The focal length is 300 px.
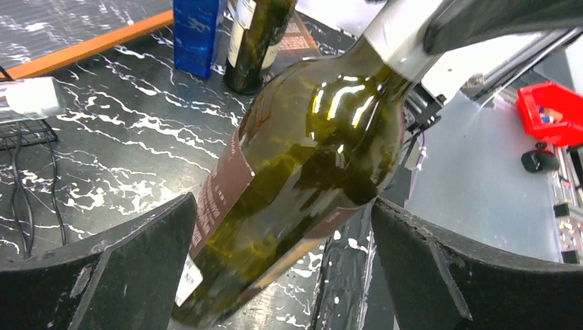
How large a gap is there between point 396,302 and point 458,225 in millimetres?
523

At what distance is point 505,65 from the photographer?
671 mm

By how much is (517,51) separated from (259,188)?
78.6 centimetres

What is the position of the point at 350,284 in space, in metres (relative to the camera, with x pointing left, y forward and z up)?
(-0.096, 0.441, -0.174)

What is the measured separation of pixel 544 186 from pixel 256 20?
0.750 metres

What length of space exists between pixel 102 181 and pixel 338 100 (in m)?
0.387

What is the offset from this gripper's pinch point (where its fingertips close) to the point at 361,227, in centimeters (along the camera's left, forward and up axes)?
(-12.6, 33.8, -8.1)

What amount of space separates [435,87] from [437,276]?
415 mm

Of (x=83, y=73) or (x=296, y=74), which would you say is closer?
(x=296, y=74)

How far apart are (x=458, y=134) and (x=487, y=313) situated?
0.695 metres

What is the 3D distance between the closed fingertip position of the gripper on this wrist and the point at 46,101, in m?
0.232

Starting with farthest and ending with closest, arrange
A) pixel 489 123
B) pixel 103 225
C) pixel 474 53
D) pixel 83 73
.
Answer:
1. pixel 489 123
2. pixel 83 73
3. pixel 474 53
4. pixel 103 225

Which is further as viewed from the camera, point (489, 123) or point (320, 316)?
point (489, 123)

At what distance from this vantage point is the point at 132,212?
0.386 meters

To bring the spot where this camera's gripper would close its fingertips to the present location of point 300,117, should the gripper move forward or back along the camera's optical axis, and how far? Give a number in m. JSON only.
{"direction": "back", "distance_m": 0.037}

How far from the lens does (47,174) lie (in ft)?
1.223

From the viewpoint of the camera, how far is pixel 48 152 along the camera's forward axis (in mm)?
383

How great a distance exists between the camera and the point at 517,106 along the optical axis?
785mm

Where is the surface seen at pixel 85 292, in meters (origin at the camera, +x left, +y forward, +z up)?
(0.048, 0.070, -0.030)

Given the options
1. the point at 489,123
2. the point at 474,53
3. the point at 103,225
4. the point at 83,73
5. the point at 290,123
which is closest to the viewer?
the point at 290,123

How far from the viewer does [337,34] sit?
2.185ft

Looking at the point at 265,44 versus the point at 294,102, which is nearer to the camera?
the point at 294,102

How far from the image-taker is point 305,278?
1.391 feet

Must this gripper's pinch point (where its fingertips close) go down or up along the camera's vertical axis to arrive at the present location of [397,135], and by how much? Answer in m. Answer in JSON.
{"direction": "up", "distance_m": 0.031}

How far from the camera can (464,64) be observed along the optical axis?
409 mm

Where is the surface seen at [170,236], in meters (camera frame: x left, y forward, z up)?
(0.047, 0.121, -0.028)

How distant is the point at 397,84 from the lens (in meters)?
0.107
